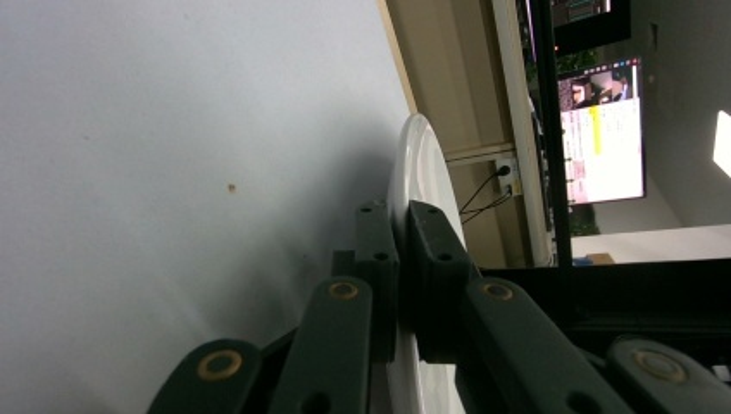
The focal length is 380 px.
1. How much distance separates the camera from the surface at (x=645, y=249)?
(A) 2079mm
(B) 947mm
(C) 4567mm
(A) 2079mm
2. How far into the scene is the surface at (x=357, y=78), counting from the camera?
(A) 99mm
(B) 170mm
(B) 170mm
3. i need the depth for the surface at (x=161, y=232)
(A) 119mm
(B) 314mm
(C) 194mm
(D) 74mm
(D) 74mm
4. What is the direct line distance between the surface at (x=104, y=171) and the surface at (x=657, y=45)?
(A) 4843mm
(B) 22444mm
(C) 10426mm
(D) 48315mm
(A) 4843mm
5. What is the distance between the camera and the surface at (x=687, y=81)?
(A) 3345mm
(B) 7236mm
(C) 1546mm
(A) 3345mm
